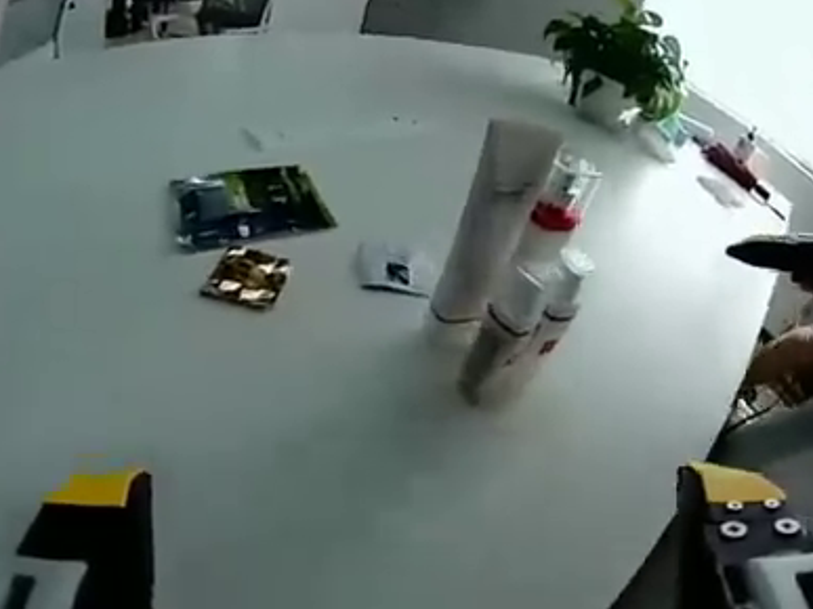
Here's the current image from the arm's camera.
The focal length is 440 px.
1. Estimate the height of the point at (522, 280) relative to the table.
113 mm
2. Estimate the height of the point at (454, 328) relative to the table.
27 mm
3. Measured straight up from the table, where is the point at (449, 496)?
0 mm
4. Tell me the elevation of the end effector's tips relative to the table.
143 mm
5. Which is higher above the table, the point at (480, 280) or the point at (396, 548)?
the point at (480, 280)
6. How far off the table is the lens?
260 mm
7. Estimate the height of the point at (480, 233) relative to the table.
113 mm
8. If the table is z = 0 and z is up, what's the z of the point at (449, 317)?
36 mm
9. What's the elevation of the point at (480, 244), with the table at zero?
105 mm
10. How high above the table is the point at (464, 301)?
55 mm
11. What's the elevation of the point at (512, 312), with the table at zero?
92 mm
